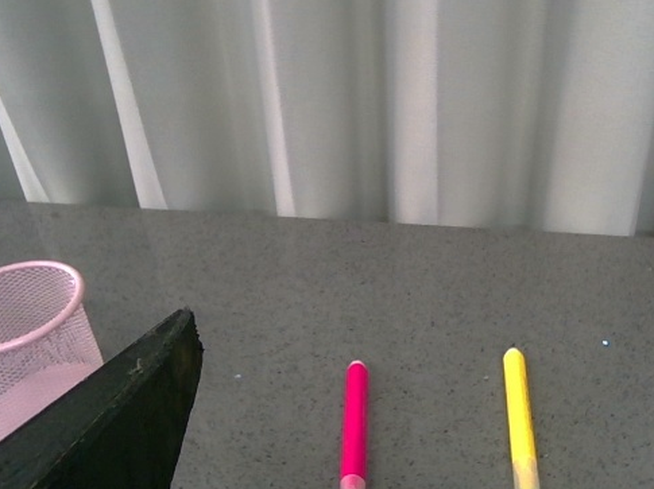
From which side should air be blown at the yellow marker at pixel (525,434) to move it away from the photo's middle, left or right? Return JSON.
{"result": "left"}
Splitting the picture with one vertical line so the yellow marker at pixel (525,434) and the pink pen at pixel (353,441) land on different sides, which side gets the yellow marker at pixel (525,434): right or left? Return JSON.
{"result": "right"}
